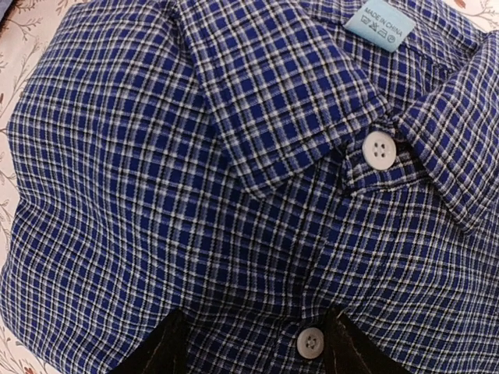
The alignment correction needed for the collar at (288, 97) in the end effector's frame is 10 mm right and 79 mm up.
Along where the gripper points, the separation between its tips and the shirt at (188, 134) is 21 mm.
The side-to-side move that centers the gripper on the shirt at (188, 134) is 22 mm left.
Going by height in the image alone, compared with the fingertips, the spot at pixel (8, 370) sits lower.
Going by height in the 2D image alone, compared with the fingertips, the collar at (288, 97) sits higher.
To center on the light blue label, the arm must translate right.
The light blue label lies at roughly 74 mm from the camera.
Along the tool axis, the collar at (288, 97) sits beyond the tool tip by 17 mm.
